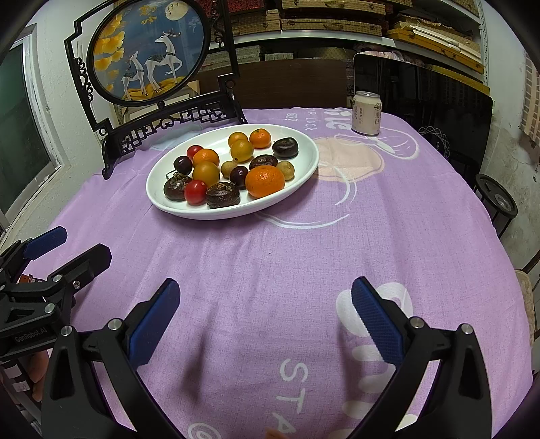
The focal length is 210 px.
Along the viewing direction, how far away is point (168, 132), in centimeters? 47.2 centimeters
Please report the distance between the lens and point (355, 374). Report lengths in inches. 4.4 inches
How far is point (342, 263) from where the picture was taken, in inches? 7.2 inches
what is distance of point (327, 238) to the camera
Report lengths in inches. 8.2 inches
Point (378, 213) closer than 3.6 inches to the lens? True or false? False
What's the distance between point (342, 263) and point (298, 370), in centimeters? 10.5 centimeters
